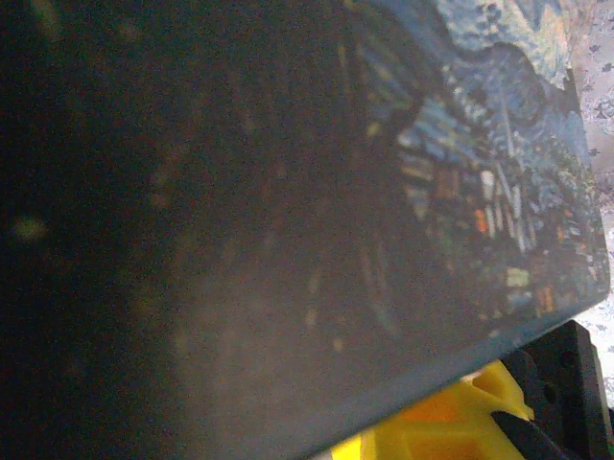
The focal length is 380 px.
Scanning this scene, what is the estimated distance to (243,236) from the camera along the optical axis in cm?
3.6

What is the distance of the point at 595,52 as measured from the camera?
52.7cm

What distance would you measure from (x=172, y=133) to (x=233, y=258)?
0.013 metres

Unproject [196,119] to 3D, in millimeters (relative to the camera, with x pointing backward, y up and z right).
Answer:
(-36, 11, -11)

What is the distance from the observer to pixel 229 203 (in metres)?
0.036

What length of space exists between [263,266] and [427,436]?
0.138 feet

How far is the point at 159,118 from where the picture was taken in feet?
0.112

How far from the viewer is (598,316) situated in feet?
1.857

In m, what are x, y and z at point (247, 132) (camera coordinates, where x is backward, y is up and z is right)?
(-0.038, 0.010, -0.007)

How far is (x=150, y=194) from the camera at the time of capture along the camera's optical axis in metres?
0.033

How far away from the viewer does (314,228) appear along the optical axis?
0.134 feet

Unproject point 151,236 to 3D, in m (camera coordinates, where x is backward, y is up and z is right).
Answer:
(-0.032, 0.000, -0.014)

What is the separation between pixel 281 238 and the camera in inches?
1.51

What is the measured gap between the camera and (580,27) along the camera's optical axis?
0.438 metres
